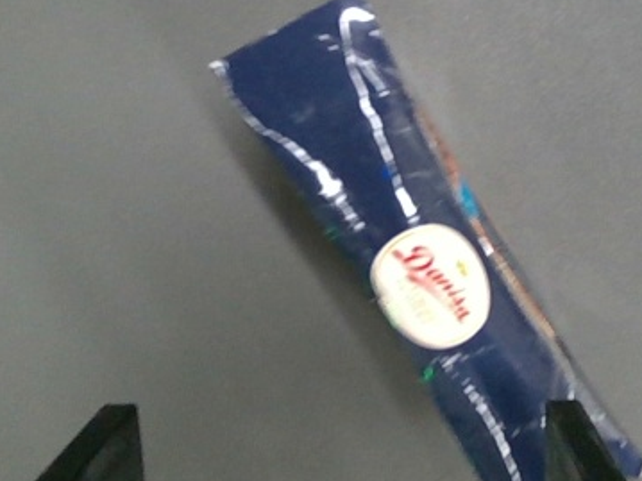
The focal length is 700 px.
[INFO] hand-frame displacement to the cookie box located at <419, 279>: Right 1 inch, then up 1 inch, then forward 0 inches.
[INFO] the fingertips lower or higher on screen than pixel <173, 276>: Lower.
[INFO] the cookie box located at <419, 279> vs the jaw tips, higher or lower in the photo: Higher.
